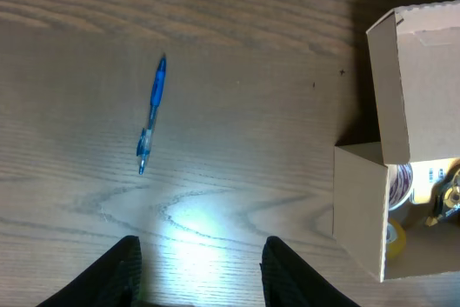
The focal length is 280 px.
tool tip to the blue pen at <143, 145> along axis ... 0.245 m
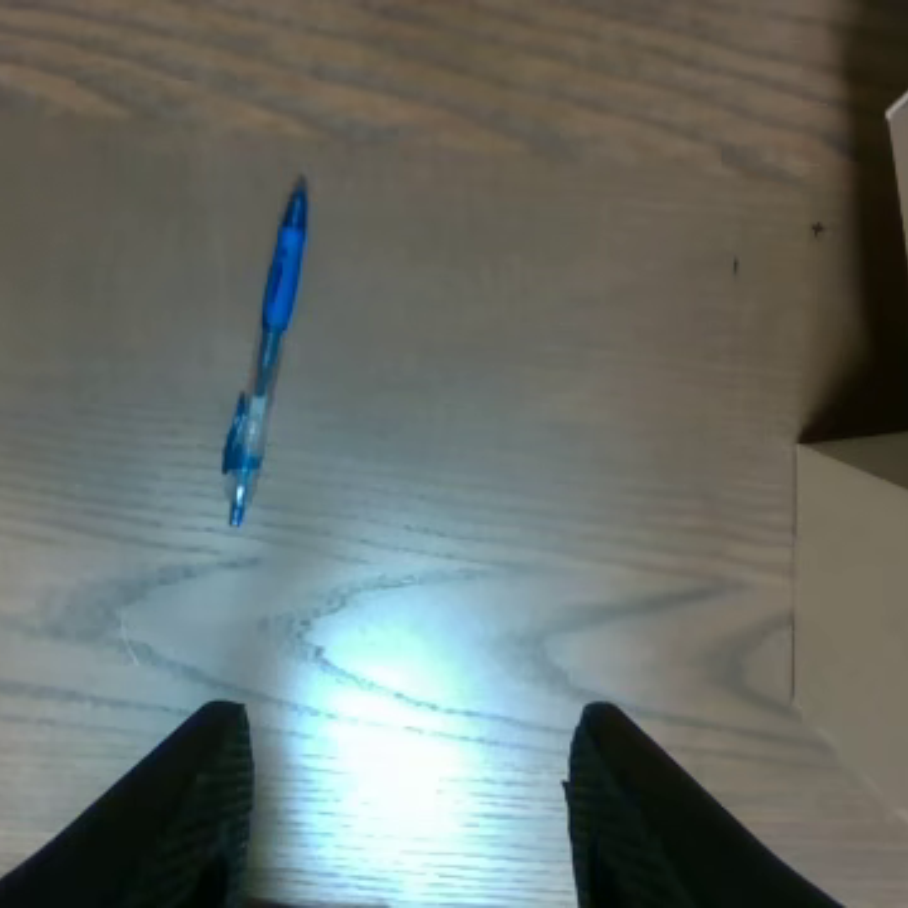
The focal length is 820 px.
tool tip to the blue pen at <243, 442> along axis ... 0.245 m
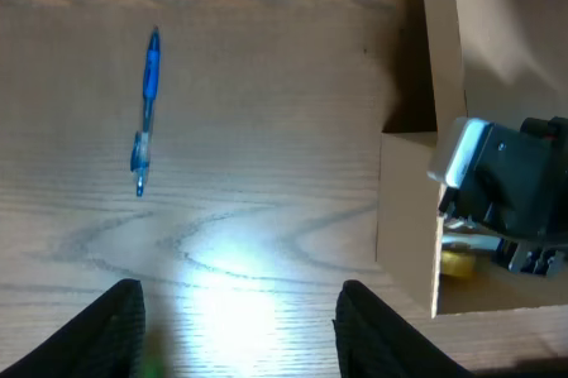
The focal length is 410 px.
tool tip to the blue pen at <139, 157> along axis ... 0.258 m
